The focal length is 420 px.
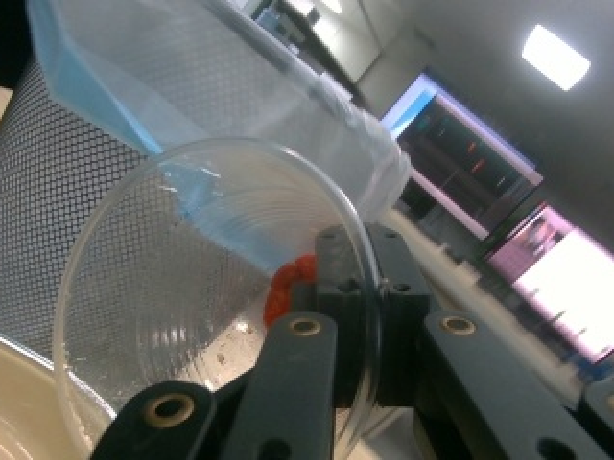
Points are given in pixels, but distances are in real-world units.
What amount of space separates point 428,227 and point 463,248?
180 millimetres

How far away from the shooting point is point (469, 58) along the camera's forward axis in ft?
7.11

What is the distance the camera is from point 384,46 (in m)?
2.37

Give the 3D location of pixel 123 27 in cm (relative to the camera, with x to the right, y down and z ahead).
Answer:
(-6.7, -7.4, 15.4)

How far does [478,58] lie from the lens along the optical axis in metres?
2.15

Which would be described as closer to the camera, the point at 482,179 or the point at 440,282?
the point at 440,282

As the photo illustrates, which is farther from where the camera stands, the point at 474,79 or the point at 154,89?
the point at 474,79

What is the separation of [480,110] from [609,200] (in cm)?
73.7

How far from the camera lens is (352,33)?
8.034 feet

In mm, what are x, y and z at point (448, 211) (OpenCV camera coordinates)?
(651, -84, 1912)

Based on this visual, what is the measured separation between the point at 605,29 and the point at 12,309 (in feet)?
8.10

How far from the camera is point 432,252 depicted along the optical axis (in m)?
1.57

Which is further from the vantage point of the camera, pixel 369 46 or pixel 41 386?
pixel 369 46

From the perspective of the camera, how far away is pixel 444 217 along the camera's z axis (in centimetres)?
192.5

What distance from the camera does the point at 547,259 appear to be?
5.681ft

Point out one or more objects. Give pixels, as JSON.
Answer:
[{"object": "cup", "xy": [200, 288]}]

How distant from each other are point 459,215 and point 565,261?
1.519 feet

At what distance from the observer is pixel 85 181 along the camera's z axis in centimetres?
20.2
